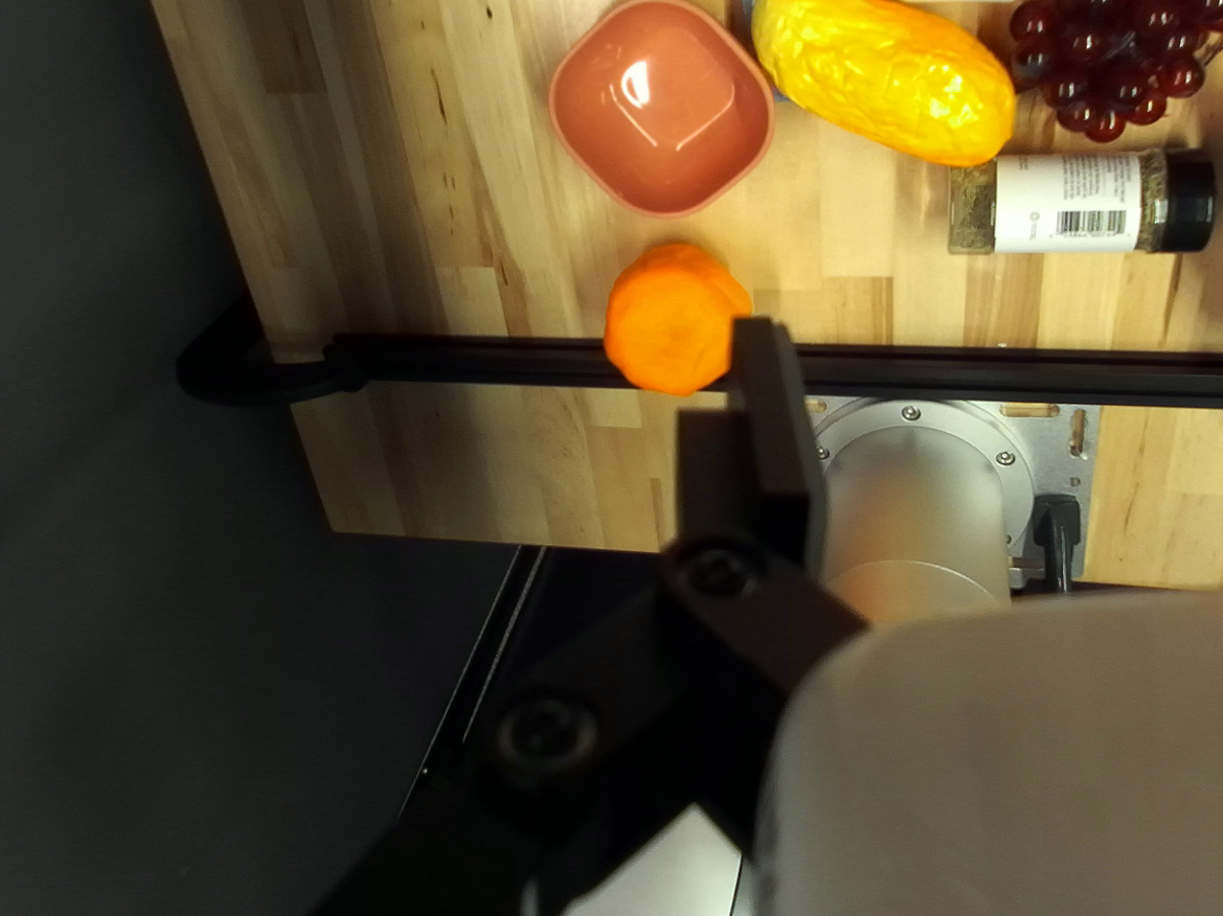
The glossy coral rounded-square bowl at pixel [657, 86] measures 9.5 centimeters across.
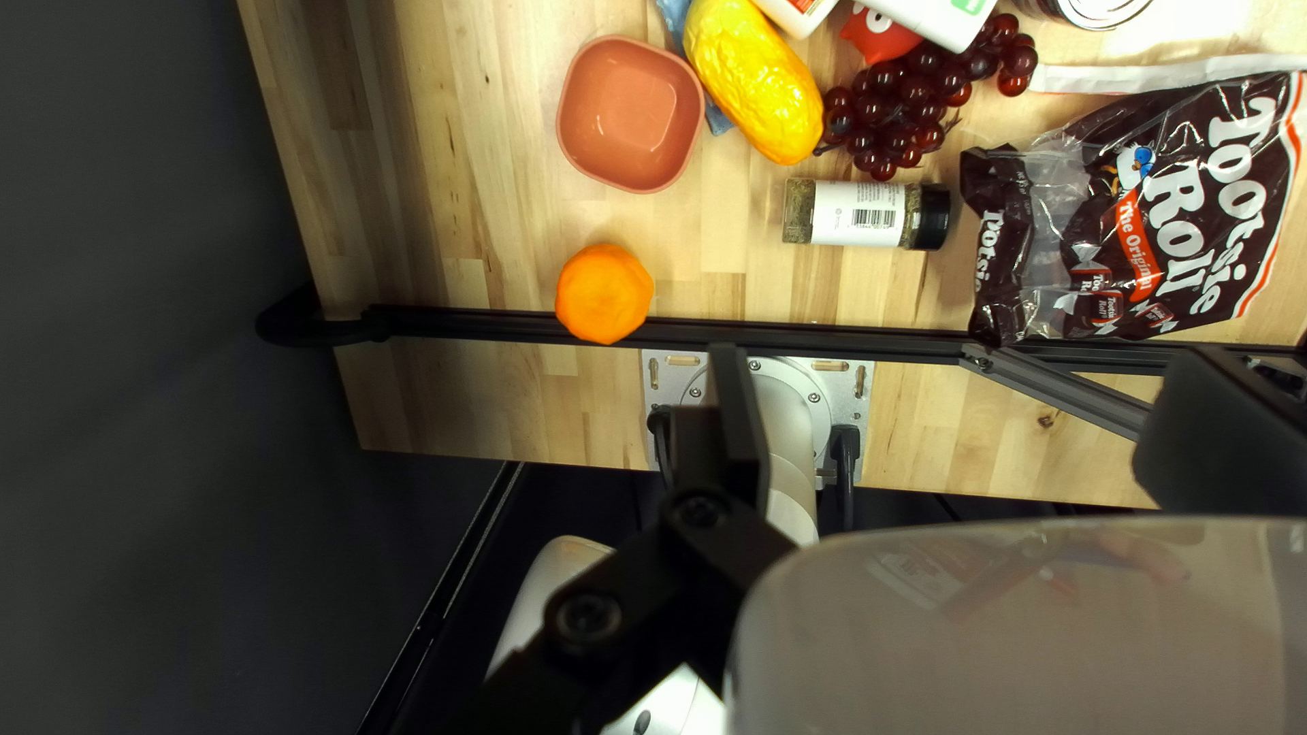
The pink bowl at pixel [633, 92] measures 9.5 centimeters across.
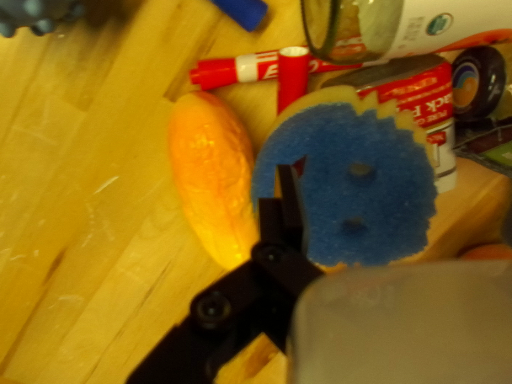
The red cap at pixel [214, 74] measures 1.6 centimeters across.
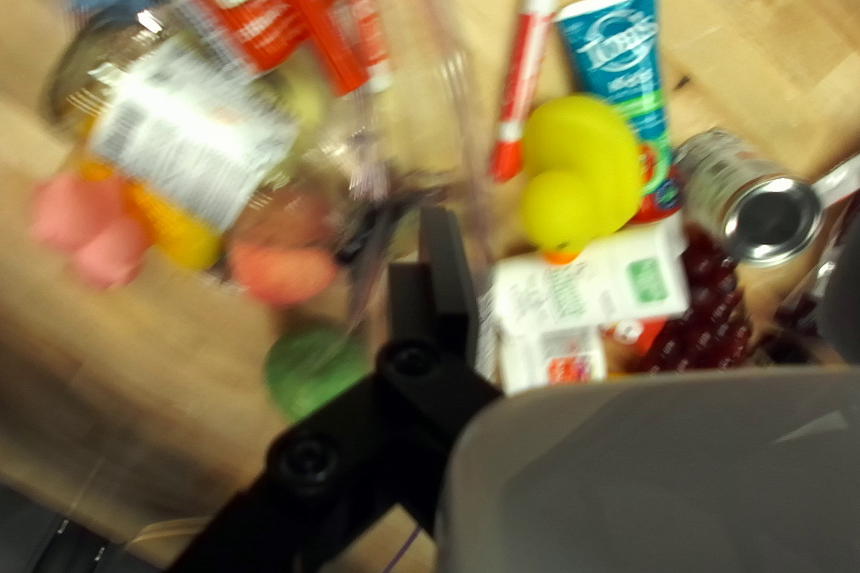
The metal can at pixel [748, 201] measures 5.0 centimeters across.
